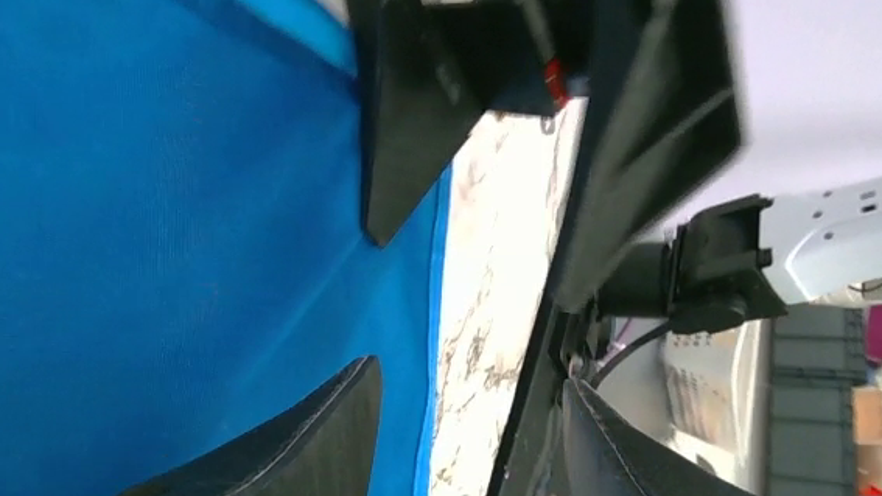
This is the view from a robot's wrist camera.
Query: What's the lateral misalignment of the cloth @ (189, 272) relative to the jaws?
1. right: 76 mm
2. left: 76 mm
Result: 2. left: 76 mm
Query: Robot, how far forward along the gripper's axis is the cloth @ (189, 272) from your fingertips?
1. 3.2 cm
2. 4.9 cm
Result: 1. 3.2 cm
